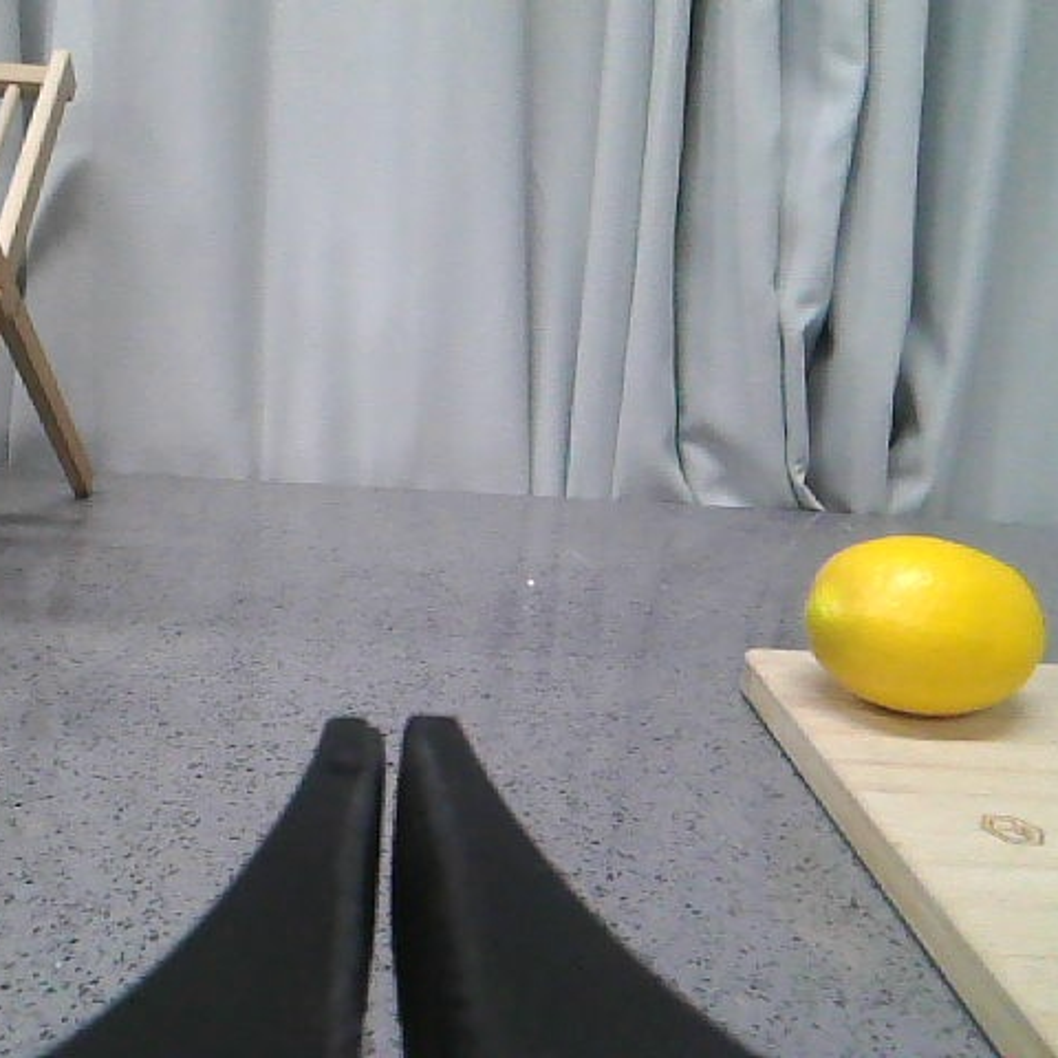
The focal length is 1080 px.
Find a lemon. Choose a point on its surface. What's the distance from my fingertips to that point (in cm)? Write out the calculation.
Where the fingertips would meet: pixel (389, 793), depth ~ 11.6 cm
Lemon: pixel (924, 622), depth ~ 36.6 cm
Ahead = object depth - fingertip depth = 36.6 - 11.6 = 25.0 cm
Right of the fingertips ~ 17.8 cm
Down from the fingertips ~ 1.3 cm
Distance = sqrt(ahead**2 + right**2 + down**2) = sqrt(25.0**2 + 17.8**2 + 1.3**2) = 30.7 cm
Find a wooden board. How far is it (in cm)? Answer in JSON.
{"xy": [968, 814], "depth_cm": 33.4}
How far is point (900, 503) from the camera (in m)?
0.781
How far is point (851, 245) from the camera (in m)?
0.730
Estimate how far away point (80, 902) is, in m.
0.300
